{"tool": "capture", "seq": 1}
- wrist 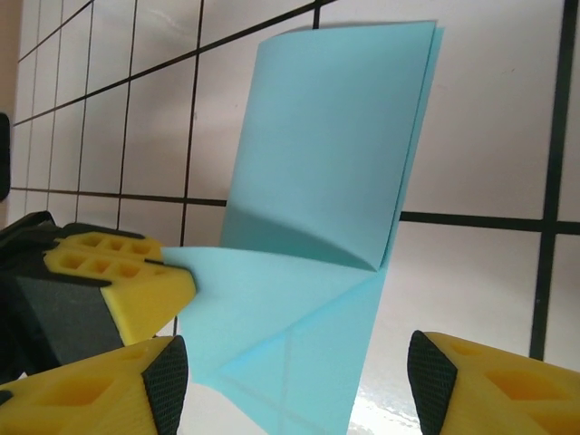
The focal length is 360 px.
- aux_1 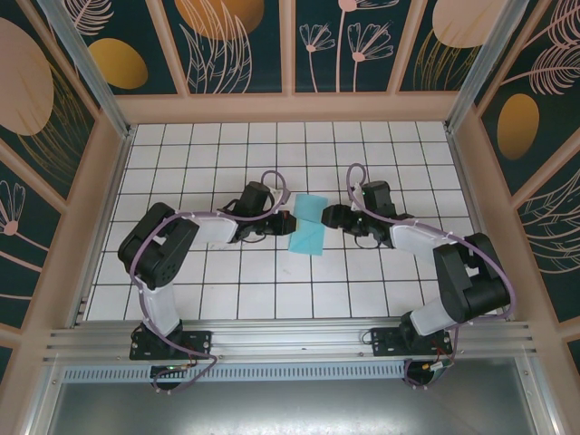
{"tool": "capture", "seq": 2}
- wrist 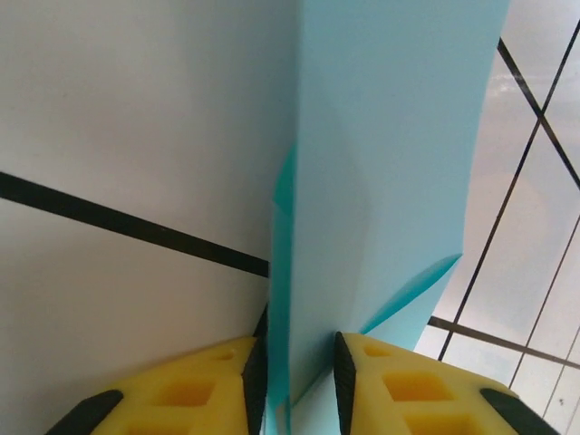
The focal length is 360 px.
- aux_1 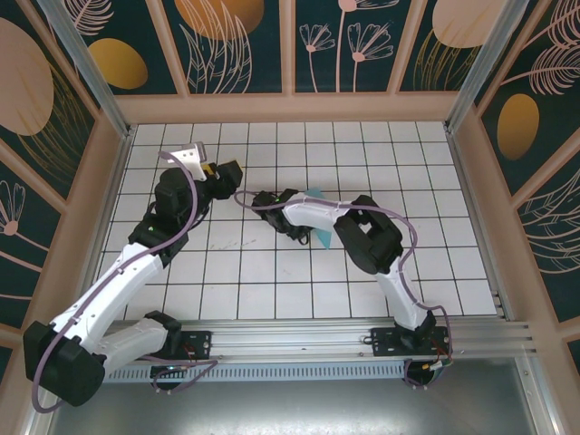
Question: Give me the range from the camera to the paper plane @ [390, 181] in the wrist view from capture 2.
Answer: 4.1 in

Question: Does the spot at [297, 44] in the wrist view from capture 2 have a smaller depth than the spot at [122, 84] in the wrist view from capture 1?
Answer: yep

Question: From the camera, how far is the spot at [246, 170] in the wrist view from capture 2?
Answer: 3.1 in

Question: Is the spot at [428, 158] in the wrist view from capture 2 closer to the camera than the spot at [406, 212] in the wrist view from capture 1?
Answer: yep

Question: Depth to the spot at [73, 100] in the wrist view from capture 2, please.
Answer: 2.3 in

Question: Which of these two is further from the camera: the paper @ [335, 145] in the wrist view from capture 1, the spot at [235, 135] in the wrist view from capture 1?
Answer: the spot at [235, 135] in the wrist view from capture 1

